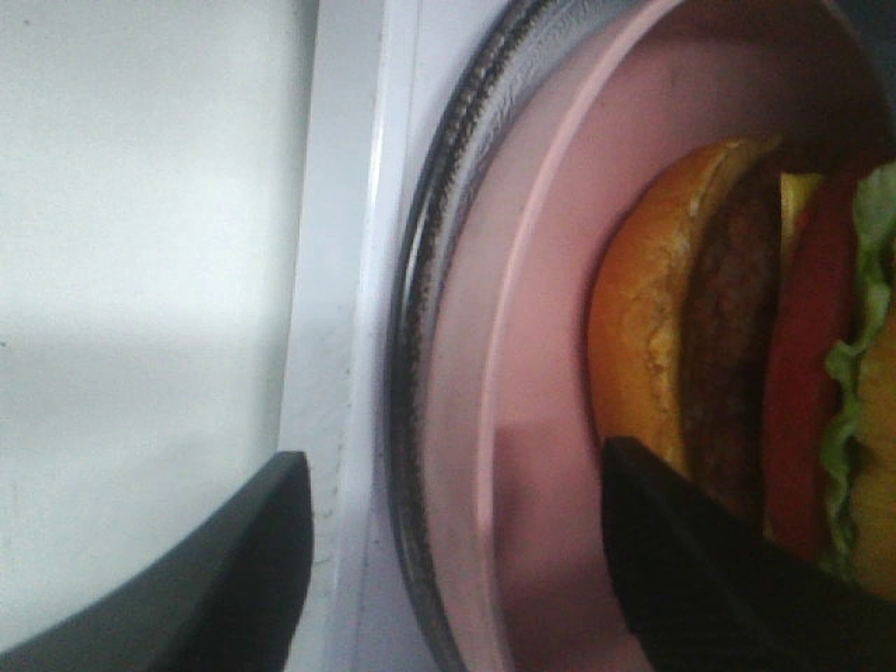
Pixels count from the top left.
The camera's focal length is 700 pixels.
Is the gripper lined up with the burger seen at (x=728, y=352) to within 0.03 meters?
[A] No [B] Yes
[A]
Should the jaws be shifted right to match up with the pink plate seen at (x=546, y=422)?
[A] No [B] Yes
[B]
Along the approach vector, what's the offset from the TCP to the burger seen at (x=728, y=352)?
0.025 meters.
